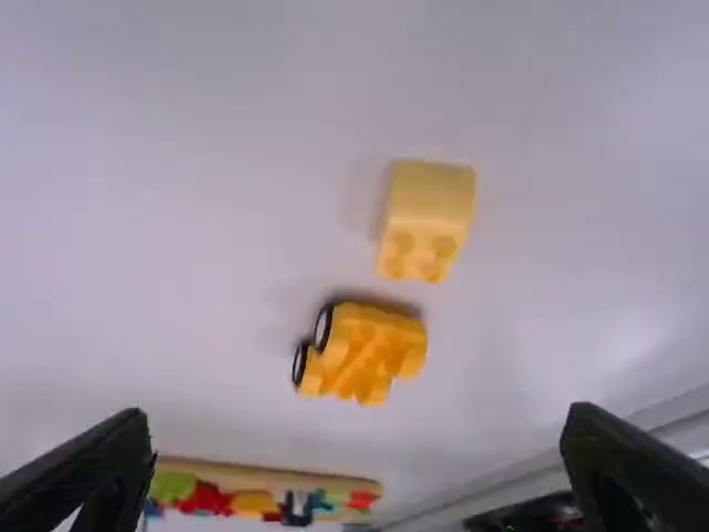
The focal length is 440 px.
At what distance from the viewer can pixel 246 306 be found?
25.9cm

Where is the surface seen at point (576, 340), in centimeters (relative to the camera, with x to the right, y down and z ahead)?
(14.3, 4.5, 27.9)

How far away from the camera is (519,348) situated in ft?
0.951

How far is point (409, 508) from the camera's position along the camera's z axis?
0.739 m

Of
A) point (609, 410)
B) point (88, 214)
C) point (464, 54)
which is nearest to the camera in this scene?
point (464, 54)

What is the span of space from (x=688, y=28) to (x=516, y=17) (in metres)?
0.052

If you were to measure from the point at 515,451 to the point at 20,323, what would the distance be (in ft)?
1.527

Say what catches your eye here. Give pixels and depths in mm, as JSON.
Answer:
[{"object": "curved yellow block", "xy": [429, 204], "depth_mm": 169}]

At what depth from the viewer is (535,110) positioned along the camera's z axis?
0.500 ft

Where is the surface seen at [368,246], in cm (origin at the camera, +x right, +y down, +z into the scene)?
(0.6, -1.2, 21.2)

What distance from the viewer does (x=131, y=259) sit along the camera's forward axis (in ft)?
0.744

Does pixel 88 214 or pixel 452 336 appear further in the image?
pixel 452 336

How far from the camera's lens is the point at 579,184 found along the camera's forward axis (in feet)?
0.586

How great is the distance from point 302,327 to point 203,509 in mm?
440

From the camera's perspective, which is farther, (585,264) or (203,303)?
(203,303)

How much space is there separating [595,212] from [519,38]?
91mm

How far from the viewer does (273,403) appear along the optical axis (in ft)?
1.252

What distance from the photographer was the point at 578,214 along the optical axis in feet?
0.628
